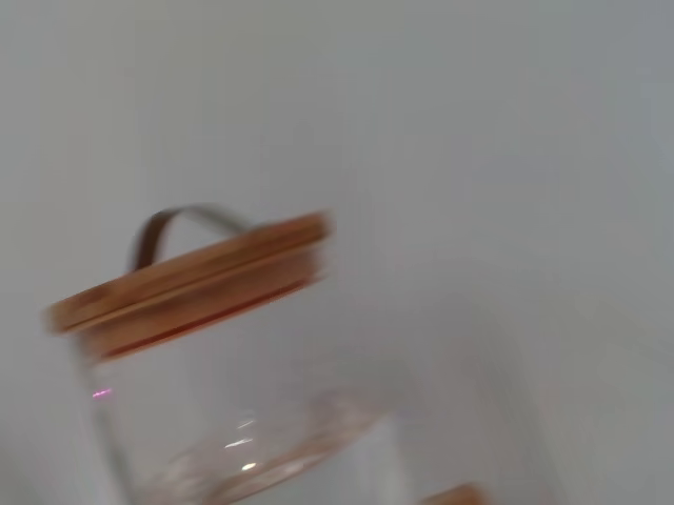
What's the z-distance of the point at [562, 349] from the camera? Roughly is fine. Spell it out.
forty centimetres
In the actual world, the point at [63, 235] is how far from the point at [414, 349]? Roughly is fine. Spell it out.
thirty-three centimetres
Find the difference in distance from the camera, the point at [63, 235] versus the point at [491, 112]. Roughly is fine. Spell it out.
fifteen centimetres
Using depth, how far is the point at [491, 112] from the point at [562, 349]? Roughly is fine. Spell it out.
sixteen centimetres
